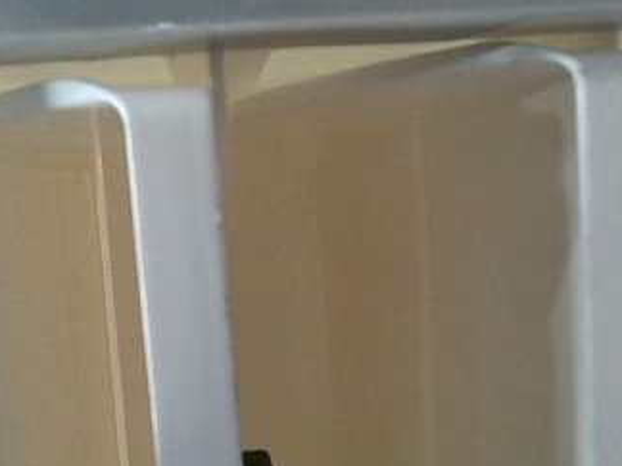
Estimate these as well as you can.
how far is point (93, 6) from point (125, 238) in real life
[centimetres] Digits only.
21.6

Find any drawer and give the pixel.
(425, 346)

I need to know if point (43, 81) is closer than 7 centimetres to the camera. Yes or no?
No

